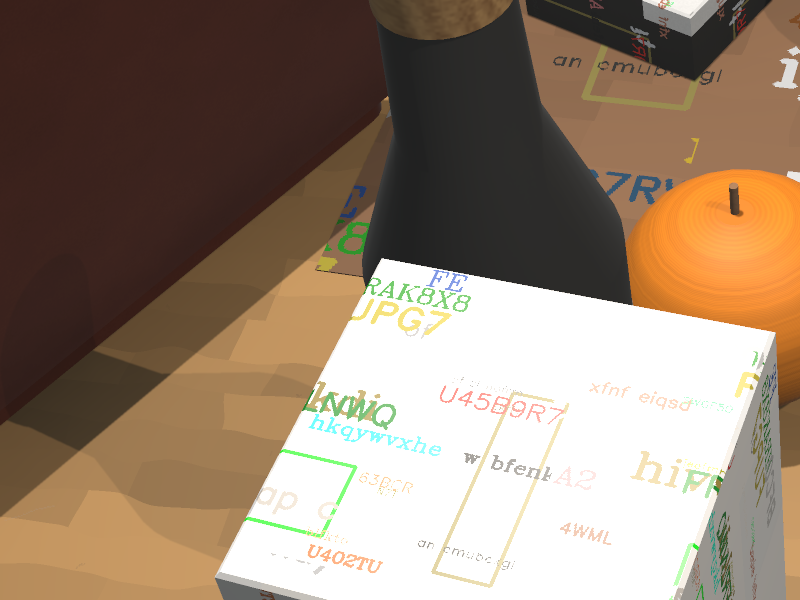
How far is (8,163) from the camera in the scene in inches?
21.49

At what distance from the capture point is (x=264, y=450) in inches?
24.11

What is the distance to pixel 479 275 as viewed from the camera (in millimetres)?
434

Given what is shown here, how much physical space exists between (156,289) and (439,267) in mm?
238

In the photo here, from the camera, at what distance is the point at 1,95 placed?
523 millimetres

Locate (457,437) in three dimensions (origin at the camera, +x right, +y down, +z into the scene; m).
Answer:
(0.009, 0.023, 0.333)

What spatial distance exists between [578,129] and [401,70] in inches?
11.04

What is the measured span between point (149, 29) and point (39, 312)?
4.00 inches

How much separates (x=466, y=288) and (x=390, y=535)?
0.173 feet

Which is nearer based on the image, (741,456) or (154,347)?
(741,456)

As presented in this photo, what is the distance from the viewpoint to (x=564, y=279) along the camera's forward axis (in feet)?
1.440

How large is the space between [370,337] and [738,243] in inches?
8.78

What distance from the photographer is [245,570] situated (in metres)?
0.322

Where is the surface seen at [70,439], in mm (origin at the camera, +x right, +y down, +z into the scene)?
(-102, 43, 628)

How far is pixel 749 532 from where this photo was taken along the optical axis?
0.349 meters

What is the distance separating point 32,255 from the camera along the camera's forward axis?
585 mm

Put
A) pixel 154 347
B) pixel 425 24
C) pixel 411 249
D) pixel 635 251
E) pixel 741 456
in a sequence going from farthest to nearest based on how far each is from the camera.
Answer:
1. pixel 154 347
2. pixel 635 251
3. pixel 411 249
4. pixel 425 24
5. pixel 741 456

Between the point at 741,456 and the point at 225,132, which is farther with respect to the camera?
the point at 225,132

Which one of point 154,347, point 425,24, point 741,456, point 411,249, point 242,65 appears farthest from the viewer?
point 154,347

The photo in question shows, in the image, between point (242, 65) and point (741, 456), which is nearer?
point (741, 456)

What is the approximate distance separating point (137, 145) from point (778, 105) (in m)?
0.219

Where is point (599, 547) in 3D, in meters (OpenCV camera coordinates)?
(0.031, 0.038, 0.315)

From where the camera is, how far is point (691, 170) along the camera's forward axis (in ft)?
2.168
